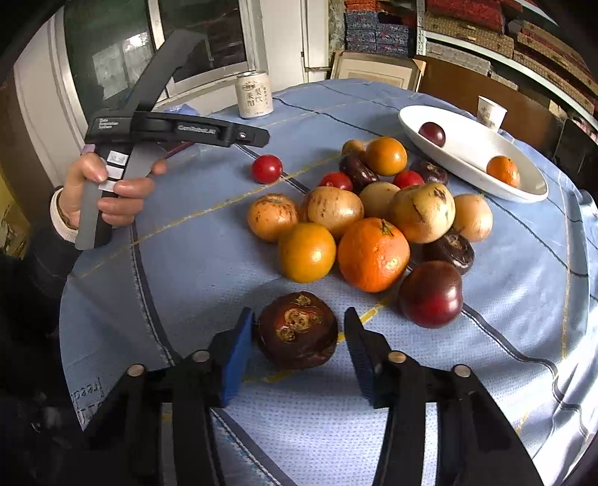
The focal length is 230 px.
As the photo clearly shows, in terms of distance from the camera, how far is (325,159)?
251 millimetres

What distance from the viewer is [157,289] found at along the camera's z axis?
139mm

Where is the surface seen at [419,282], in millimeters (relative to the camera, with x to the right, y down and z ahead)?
(66, 15, 115)

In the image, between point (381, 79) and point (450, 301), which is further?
point (381, 79)

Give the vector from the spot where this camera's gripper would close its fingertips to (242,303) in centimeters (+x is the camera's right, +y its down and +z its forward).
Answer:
(-3.8, -0.6, 0.9)

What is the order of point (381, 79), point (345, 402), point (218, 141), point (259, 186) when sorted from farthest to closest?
point (381, 79) → point (259, 186) → point (218, 141) → point (345, 402)

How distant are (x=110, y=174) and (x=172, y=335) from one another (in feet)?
0.50

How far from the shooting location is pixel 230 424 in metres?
0.08

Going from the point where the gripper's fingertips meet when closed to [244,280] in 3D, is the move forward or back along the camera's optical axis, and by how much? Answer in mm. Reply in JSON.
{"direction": "forward", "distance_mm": 21}

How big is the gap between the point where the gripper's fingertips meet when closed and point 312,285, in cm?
2.5

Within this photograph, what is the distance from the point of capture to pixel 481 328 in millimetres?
118

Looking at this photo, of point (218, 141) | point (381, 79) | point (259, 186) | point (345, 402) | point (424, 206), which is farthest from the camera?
point (381, 79)

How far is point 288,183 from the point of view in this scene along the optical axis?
0.23m

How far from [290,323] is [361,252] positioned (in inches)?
2.19

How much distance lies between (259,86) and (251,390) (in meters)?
0.43

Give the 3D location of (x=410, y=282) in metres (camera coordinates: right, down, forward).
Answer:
(0.062, 0.015, 0.120)

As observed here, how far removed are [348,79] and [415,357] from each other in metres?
0.79

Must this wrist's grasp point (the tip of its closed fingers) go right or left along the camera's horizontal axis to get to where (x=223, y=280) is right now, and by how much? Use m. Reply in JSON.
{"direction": "left", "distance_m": 0.054}

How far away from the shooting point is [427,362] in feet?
0.36

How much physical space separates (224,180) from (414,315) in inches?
8.96

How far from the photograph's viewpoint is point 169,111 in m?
0.62

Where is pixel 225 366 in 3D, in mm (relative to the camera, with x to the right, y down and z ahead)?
(-27, 40, 72)

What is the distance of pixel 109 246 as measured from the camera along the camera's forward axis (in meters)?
0.17

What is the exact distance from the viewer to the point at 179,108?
0.61 metres

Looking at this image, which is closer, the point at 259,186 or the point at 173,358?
the point at 173,358

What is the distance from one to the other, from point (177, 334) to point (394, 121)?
0.43 meters
